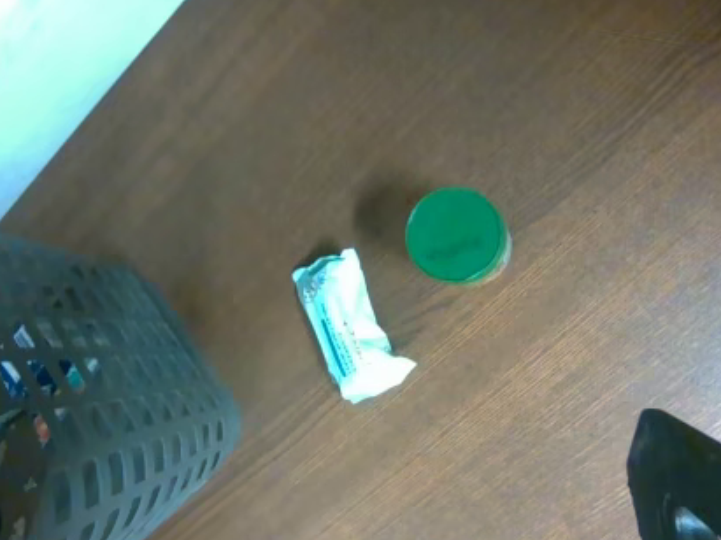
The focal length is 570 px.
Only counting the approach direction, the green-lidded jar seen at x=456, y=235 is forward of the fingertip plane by 282 millimetres.
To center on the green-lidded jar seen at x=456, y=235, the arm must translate right.
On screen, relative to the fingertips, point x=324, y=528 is lower.
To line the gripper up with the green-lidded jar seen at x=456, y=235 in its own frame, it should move 78 millimetres right and 93 millimetres down.
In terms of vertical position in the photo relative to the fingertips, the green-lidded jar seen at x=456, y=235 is further up.
